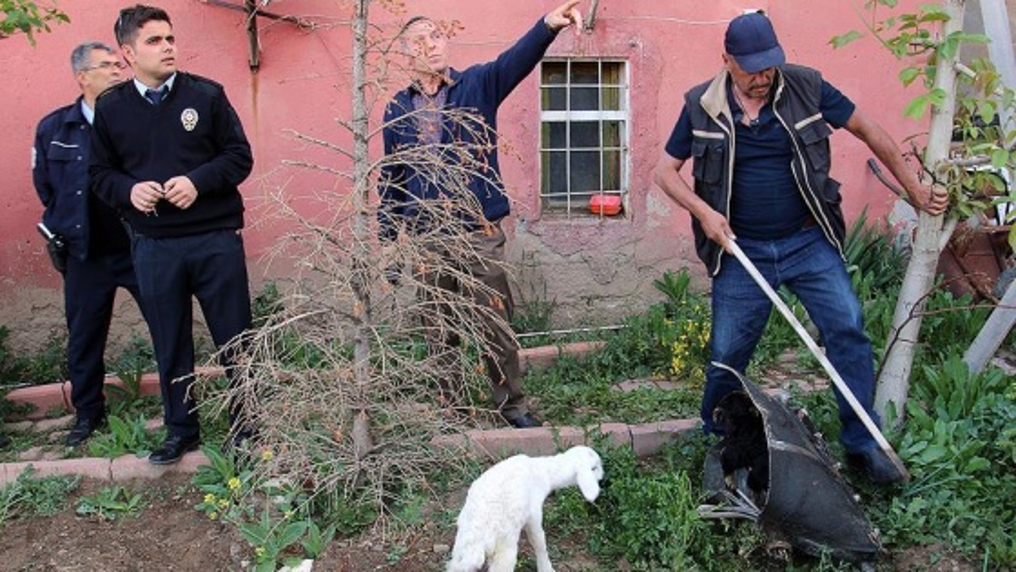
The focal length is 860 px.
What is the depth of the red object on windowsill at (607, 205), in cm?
613.3
